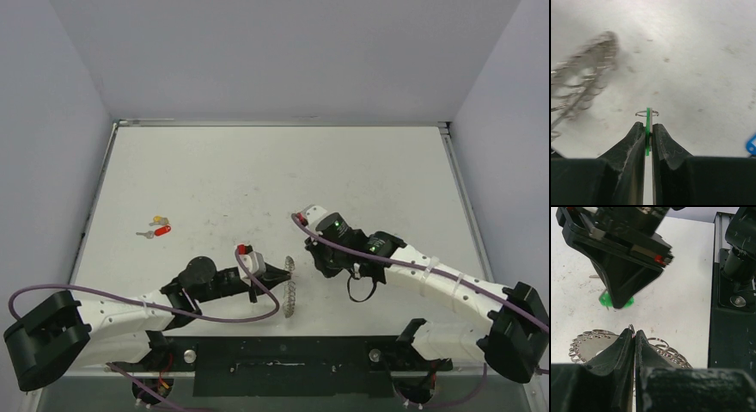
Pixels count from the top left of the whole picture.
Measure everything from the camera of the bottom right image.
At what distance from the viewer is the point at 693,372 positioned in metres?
0.03

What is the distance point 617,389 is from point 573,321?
0.29 meters

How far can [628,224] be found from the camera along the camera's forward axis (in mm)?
137

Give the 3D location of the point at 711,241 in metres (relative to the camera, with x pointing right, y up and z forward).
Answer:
(0.157, 0.188, 0.520)

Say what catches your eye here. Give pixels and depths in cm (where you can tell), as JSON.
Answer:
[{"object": "green tag", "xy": [606, 298], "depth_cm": 21.9}, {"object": "black base rail", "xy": [751, 348], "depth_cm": 31.8}, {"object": "keyring", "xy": [589, 344]}]

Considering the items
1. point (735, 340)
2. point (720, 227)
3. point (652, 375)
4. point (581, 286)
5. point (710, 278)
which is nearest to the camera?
point (652, 375)

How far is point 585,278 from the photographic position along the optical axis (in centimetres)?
39.6

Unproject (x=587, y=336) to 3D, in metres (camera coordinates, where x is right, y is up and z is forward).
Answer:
(-0.113, -0.046, 0.308)

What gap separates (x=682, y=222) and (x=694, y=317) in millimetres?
362

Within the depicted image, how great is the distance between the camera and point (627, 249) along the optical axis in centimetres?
15.1

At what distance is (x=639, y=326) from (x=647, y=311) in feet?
0.12

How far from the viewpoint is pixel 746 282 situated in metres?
0.40

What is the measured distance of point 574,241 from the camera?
12.9 cm

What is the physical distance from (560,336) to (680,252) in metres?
0.34

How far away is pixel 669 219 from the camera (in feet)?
1.92

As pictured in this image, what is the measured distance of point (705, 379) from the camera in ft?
0.10

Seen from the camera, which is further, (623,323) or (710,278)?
(710,278)

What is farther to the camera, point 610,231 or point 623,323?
point 623,323
